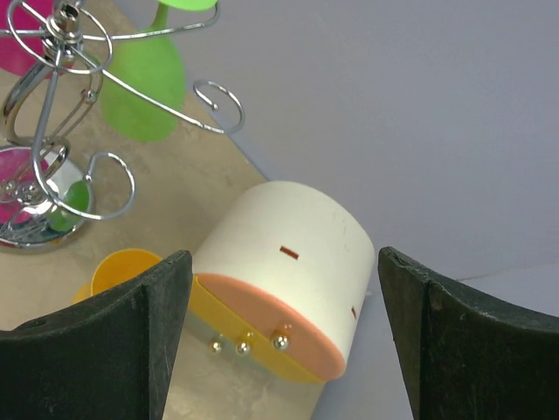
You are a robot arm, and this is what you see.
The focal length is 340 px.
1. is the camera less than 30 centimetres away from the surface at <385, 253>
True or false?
True
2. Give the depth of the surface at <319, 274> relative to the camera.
38.4 centimetres
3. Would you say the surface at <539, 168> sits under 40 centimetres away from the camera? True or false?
False
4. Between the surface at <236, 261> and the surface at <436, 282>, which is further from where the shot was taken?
The surface at <236, 261>
